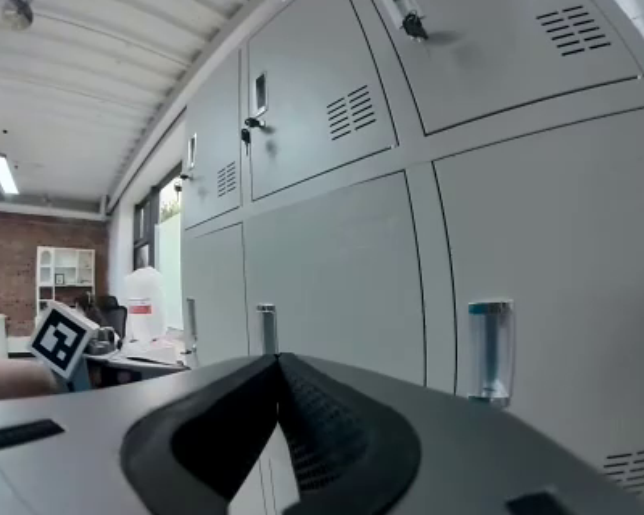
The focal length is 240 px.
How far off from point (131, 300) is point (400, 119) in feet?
5.822

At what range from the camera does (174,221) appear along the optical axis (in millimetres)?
2407

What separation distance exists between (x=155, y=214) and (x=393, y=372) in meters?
3.351

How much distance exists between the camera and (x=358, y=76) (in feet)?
0.939

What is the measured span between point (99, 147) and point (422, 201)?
329.1 centimetres

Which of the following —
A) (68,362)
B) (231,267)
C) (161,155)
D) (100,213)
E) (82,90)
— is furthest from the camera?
(100,213)

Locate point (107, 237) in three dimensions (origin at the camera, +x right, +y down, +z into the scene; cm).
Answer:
(-342.3, -26.4, 297.9)

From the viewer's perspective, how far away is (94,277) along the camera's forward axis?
2.835m

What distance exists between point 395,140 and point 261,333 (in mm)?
348

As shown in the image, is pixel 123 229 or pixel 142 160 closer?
pixel 142 160

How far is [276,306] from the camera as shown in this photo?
1.226 feet

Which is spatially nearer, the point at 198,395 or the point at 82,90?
the point at 198,395

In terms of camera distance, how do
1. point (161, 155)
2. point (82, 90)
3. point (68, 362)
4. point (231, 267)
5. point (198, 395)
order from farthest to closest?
1. point (161, 155)
2. point (82, 90)
3. point (231, 267)
4. point (68, 362)
5. point (198, 395)

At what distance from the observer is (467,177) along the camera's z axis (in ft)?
0.733

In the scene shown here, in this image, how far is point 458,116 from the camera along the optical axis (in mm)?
223

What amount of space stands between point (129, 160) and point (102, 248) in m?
1.713

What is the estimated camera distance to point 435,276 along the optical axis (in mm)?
245

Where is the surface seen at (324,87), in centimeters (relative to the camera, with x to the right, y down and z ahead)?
(1.1, -25.4, 31.8)

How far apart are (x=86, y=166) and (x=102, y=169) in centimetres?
22.4

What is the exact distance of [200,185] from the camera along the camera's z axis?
0.527 metres

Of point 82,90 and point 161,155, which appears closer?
point 82,90

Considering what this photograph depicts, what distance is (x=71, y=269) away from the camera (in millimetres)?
2580

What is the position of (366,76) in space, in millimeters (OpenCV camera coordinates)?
(68, -241, 280)
